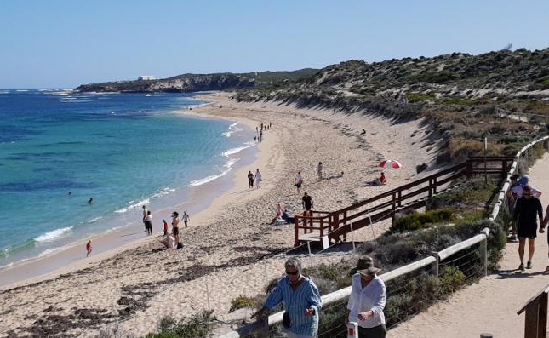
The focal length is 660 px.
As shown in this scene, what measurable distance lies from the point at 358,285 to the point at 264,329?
1154mm

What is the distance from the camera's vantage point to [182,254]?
2270cm

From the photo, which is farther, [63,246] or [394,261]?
[63,246]

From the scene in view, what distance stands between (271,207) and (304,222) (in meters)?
8.79

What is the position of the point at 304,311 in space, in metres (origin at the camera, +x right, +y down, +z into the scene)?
(0.30, 1.47, 6.99)

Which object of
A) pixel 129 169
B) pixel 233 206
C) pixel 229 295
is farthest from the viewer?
pixel 129 169

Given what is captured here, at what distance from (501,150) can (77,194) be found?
74.6ft

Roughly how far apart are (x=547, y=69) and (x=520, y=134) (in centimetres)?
4641

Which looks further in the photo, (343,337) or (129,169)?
(129,169)

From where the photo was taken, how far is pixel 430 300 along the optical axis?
10.3 meters

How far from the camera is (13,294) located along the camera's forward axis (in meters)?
19.6

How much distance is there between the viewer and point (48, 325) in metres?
15.7

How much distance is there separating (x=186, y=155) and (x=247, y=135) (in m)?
15.2

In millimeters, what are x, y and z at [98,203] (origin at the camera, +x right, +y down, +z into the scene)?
(-9542, 1896, 35232)

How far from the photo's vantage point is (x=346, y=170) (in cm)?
3899

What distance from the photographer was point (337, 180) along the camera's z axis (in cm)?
3564

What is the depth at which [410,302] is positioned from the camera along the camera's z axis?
10.0 metres

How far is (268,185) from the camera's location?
1489 inches

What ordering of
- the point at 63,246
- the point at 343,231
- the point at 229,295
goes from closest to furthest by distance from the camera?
the point at 229,295
the point at 343,231
the point at 63,246

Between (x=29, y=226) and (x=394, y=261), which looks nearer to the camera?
(x=394, y=261)

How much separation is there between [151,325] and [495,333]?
23.6ft

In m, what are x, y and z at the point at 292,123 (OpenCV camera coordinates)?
(2.00, -5.43, 78.53)

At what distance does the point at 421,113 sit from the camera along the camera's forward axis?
52.3 meters
